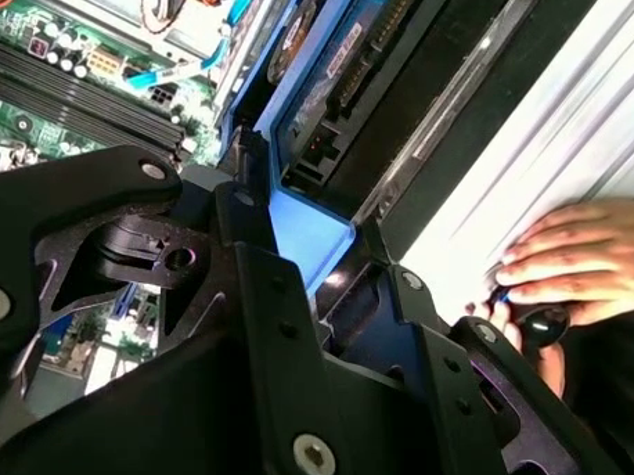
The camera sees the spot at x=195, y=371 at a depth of 76 mm.
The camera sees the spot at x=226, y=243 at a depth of 100 mm.
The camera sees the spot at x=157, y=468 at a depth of 61 mm.
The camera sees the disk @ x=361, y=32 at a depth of 129 mm.
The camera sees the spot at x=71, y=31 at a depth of 323 mm.
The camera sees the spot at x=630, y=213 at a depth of 444 mm.
